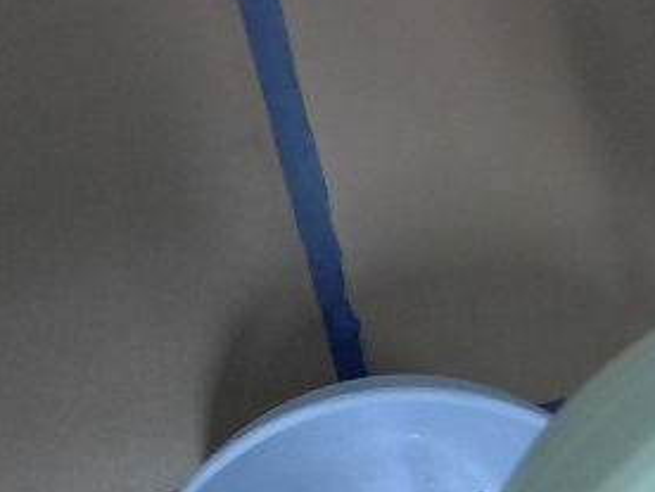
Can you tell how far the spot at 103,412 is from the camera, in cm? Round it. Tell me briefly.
Relative to the camera, the spot at 103,412 sits at a depth of 30 centimeters.
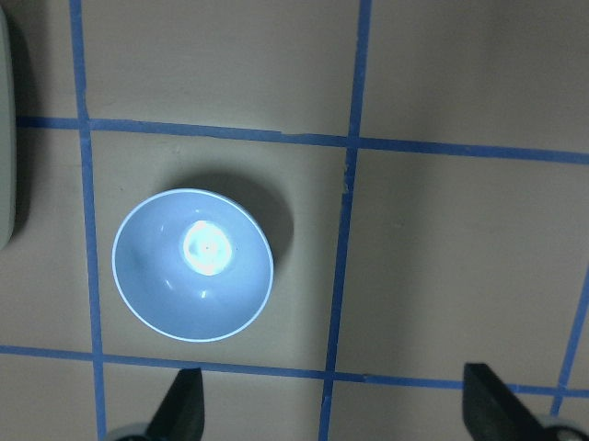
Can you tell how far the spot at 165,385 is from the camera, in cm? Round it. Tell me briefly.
Relative to the camera, the spot at 165,385 sits at a depth of 45 centimeters.
